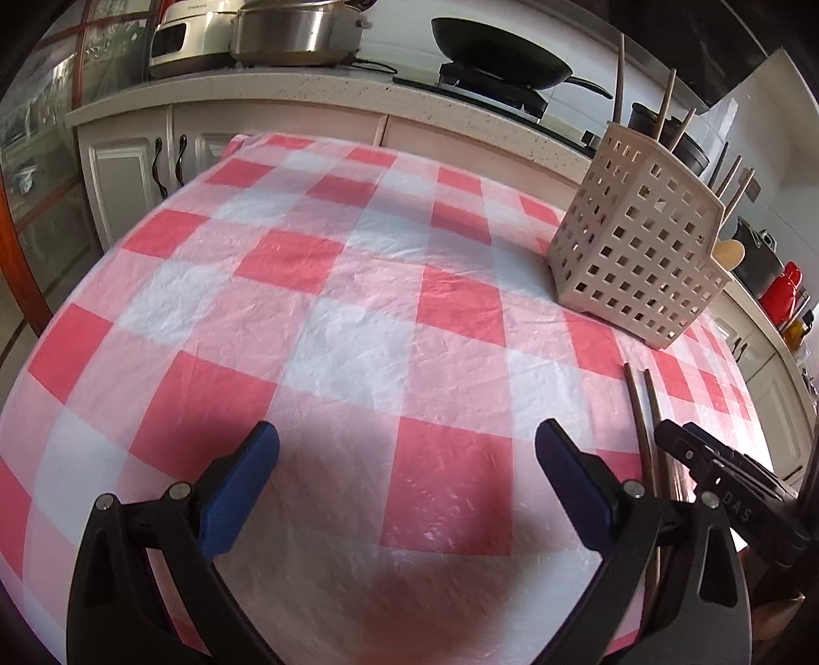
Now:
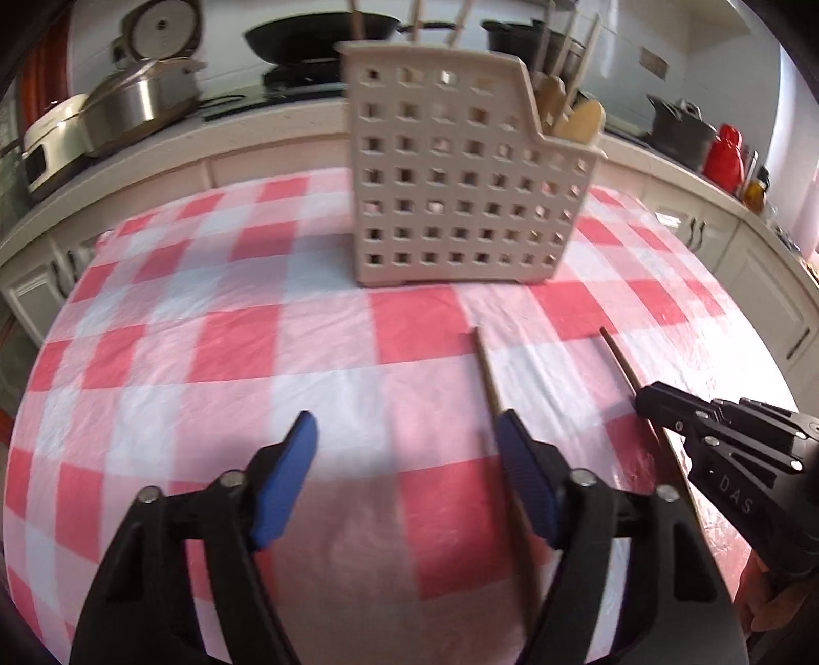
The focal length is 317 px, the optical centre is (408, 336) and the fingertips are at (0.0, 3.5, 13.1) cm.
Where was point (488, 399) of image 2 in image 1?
[636, 416]
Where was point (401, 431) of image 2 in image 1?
[596, 421]
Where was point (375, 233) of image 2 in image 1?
[595, 270]
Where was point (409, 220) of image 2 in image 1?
[619, 272]
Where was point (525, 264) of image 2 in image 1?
[658, 332]
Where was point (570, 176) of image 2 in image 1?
[710, 286]
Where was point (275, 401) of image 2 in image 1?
[511, 369]
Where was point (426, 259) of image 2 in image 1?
[609, 302]
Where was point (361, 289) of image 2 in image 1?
[556, 304]
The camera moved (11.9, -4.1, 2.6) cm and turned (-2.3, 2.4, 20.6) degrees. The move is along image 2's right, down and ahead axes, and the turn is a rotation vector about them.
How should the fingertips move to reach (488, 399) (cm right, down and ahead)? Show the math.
In image 1: (636, 416)
Lens distortion: too large to triangulate
Depth by eye ≈ 15.2 cm
Right of the camera ≈ 4.0 cm
Down from the camera ≈ 3.1 cm
From the fingertips = (right, down, depth) − fingertips = (4.0, 3.1, 15.2) − (0.0, 3.5, 13.1) = (4.0, -0.4, 2.1) cm
Between the fingers? no
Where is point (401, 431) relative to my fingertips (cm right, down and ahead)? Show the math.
In image 1: (596, 421)
Lens distortion: too large to triangulate
Depth by eye ≈ 14.0 cm
Right of the camera ≈ -0.3 cm
Down from the camera ≈ 4.4 cm
From the fingertips = (right, down, depth) − fingertips = (-0.3, 4.4, 14.0) − (0.0, 3.5, 13.1) = (-0.3, 0.9, 0.9) cm
Between the fingers? maybe
